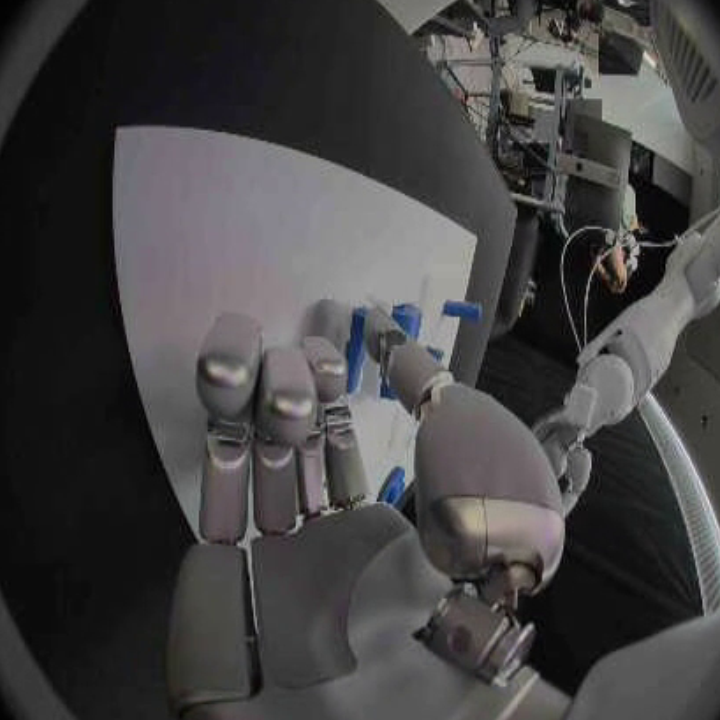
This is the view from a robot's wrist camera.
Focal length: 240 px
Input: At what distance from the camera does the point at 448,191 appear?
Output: The camera sees the point at 448,191 at a depth of 21.0 cm.
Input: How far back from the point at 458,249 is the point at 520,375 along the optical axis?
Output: The point at 520,375 sits deeper in the scene than the point at 458,249, by 173.8 cm.
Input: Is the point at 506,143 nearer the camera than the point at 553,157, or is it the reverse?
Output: Out of the point at 506,143 and the point at 553,157, closest to the camera is the point at 553,157.
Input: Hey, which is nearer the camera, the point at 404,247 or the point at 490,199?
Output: Comparing the point at 404,247 with the point at 490,199, the nearer to the camera is the point at 404,247.
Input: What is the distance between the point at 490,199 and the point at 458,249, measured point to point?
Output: The 3D distance between the point at 490,199 and the point at 458,249 comes to 14.1 cm.
